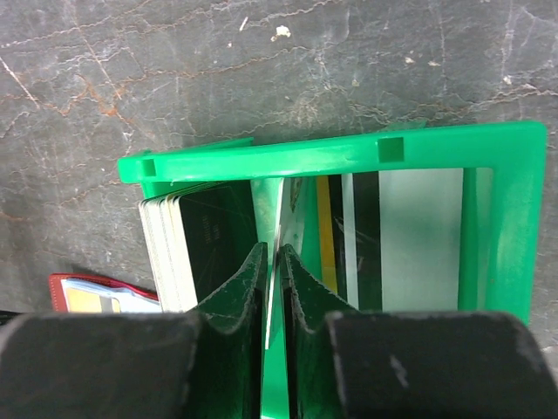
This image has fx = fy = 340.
Along the tool axis, the red card holder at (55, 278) sits beyond the tool tip by 6.4 cm.
Seen from the wrist camera, the red card holder is offset from the fingertips by 19.4 cm to the left.
